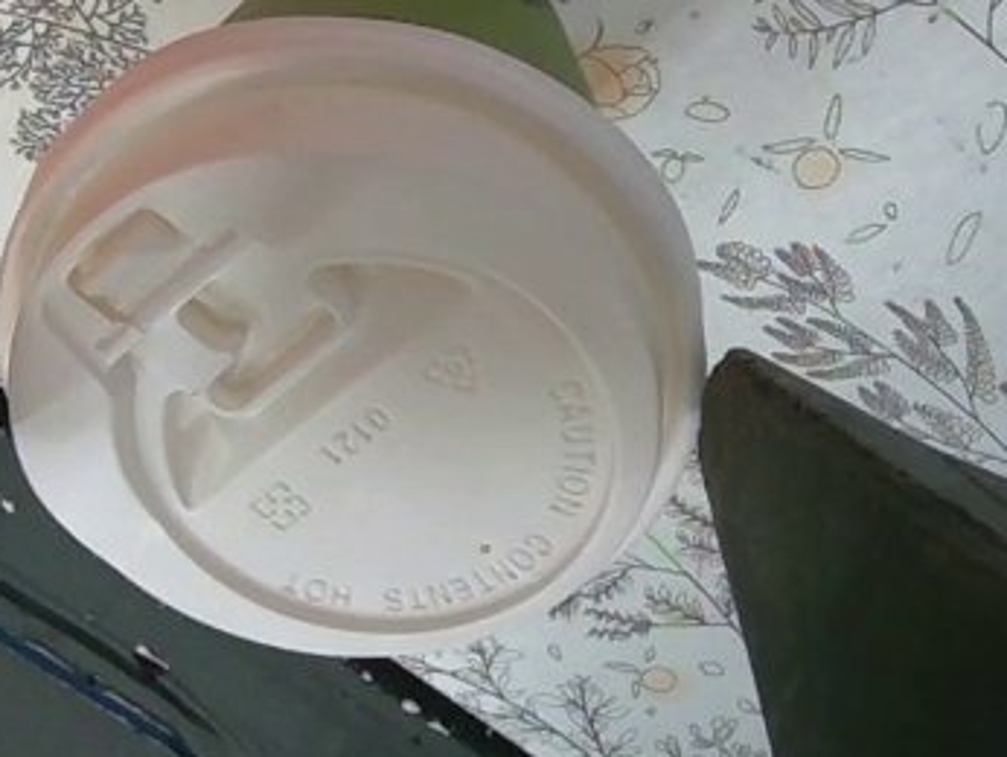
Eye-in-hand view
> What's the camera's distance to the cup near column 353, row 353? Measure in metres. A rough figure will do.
0.15 metres
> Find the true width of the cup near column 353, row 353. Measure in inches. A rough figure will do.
3 inches
